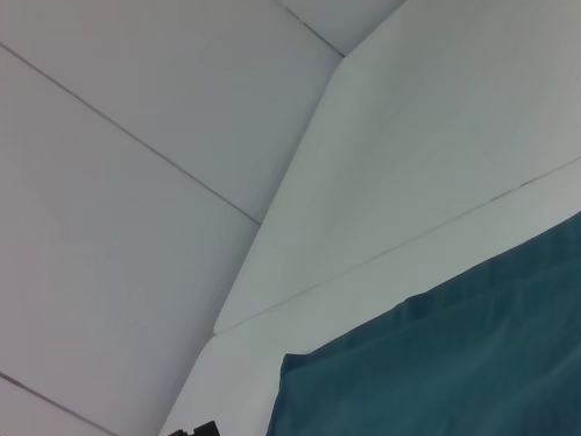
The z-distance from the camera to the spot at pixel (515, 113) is 60.5 cm.
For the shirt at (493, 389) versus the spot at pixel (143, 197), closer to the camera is the shirt at (493, 389).
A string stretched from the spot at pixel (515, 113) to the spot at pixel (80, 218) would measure 62.8 cm.
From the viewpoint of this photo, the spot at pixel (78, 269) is 97.3 cm away.
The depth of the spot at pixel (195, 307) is 103.8 cm.
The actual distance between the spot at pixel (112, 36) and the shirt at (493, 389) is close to 86.4 cm.
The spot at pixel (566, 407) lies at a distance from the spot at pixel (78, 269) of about 75.1 cm.
